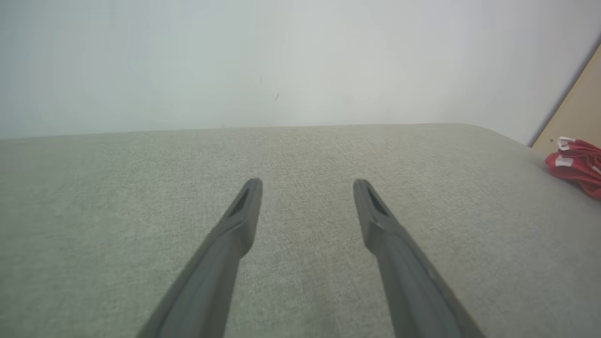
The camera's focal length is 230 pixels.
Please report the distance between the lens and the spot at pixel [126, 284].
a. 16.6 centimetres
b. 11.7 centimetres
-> b
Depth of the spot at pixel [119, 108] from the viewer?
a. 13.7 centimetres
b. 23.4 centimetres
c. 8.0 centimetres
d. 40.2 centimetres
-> d
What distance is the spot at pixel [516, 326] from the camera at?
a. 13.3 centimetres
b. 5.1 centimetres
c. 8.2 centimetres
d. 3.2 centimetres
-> a
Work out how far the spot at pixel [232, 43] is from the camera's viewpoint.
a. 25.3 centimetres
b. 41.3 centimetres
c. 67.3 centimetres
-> b
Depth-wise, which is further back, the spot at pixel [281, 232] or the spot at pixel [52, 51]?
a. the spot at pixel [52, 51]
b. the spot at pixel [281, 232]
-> a
